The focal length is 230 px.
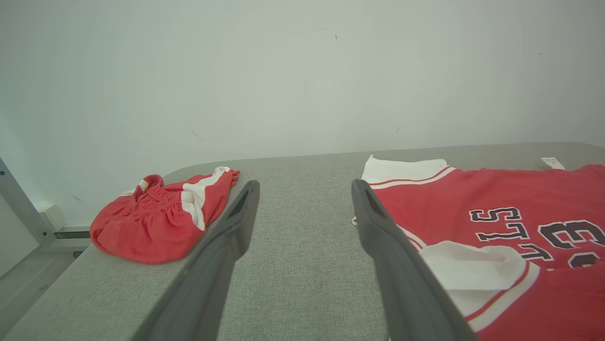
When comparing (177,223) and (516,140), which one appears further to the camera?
(516,140)

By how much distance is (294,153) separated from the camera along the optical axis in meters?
0.69

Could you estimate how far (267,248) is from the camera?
27.0cm

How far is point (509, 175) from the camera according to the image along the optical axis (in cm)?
34.8

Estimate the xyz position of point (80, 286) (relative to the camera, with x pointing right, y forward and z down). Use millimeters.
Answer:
(-261, 254, 124)

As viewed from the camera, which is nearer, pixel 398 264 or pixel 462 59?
pixel 398 264

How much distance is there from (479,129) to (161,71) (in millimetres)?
909

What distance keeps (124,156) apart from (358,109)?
70.4 centimetres

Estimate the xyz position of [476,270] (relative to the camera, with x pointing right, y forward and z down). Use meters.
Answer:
(0.156, 0.201, 0.081)

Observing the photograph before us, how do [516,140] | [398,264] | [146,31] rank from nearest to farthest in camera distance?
[398,264] → [146,31] → [516,140]

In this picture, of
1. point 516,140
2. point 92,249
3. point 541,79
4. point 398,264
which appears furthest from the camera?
point 516,140

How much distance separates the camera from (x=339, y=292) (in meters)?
0.22

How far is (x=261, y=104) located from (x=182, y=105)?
21.5cm

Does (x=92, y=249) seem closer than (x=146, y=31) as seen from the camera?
Yes

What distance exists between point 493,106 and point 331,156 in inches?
21.23

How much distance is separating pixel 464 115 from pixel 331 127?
0.39 metres

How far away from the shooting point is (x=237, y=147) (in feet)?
2.20

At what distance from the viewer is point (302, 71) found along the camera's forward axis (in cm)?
58.9

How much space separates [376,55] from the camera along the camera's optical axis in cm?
57.7

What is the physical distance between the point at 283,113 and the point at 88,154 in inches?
23.81

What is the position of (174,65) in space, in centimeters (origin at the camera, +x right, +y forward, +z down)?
(-33.0, 57.3, -29.4)

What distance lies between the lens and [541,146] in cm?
49.7

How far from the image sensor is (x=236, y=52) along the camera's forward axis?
0.57 metres
